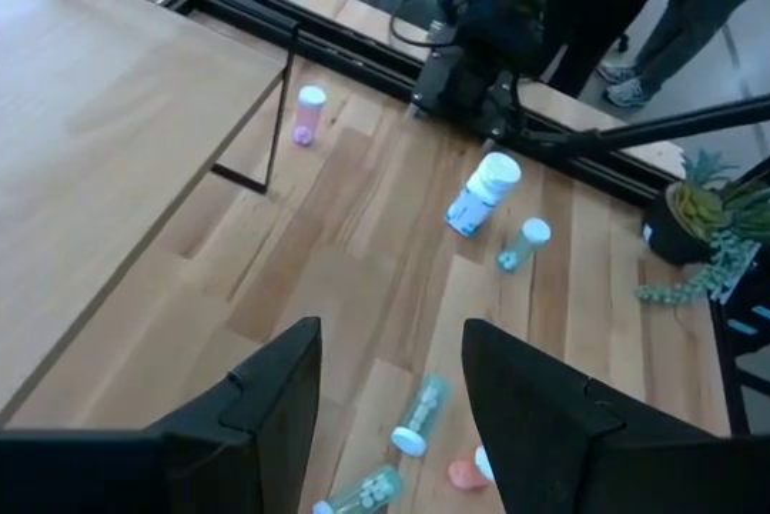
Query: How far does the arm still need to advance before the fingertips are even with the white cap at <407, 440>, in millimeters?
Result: 186
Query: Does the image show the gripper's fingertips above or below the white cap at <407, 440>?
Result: Above.
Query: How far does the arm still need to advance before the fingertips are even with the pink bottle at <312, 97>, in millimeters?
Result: 395
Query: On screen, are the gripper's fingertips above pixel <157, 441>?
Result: Yes.
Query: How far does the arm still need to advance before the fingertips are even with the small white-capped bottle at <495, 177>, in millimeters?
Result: 339
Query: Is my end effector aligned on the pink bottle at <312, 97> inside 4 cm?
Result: No.
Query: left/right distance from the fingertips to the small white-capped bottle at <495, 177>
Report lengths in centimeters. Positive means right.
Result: +11.8
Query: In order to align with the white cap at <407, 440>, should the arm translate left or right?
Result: right
